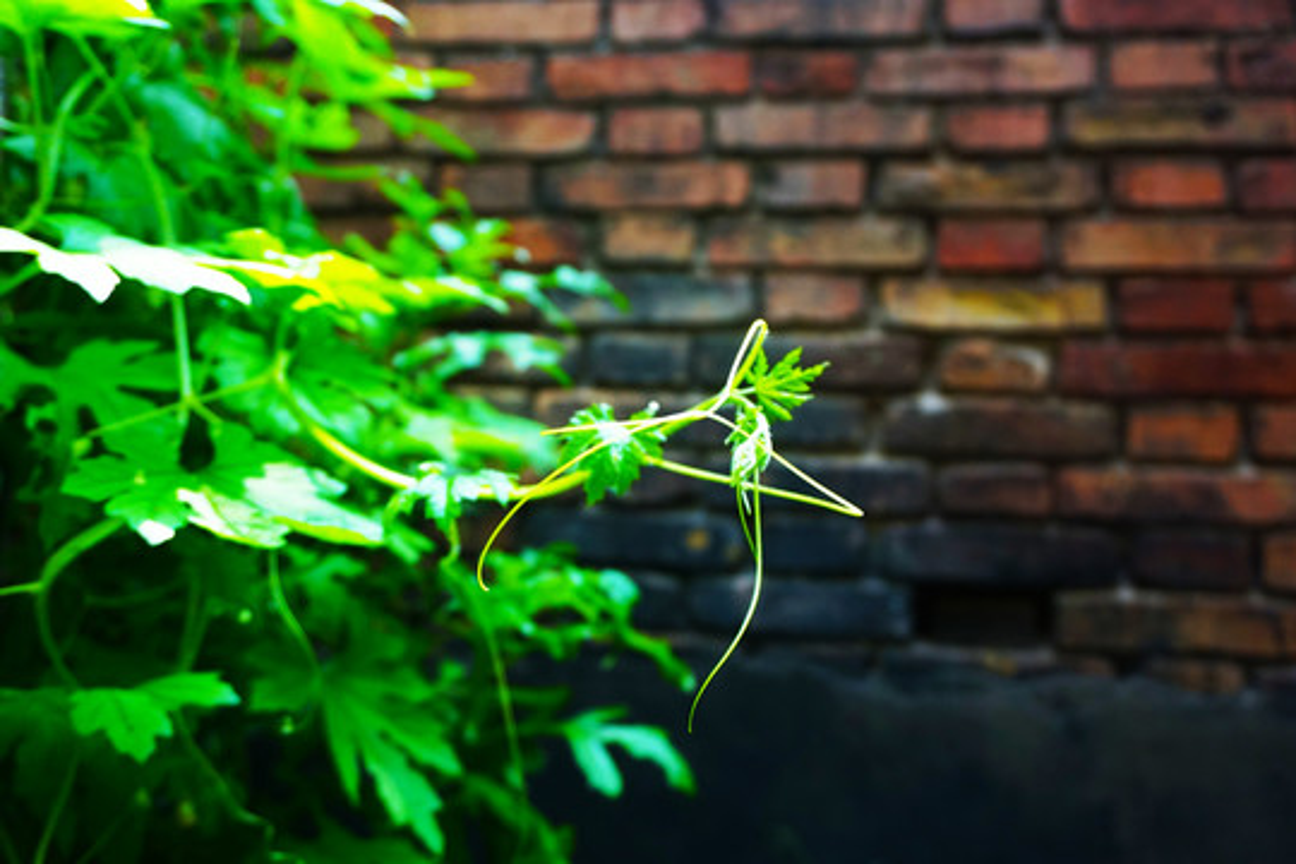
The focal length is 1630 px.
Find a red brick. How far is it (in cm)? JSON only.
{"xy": [999, 428], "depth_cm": 147.3}
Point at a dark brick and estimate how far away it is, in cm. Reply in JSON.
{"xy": [826, 349], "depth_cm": 149.5}
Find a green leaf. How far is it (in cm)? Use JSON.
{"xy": [145, 709], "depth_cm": 89.1}
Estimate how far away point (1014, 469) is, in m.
1.471
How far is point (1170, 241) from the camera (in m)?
1.455
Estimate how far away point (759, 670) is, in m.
1.492
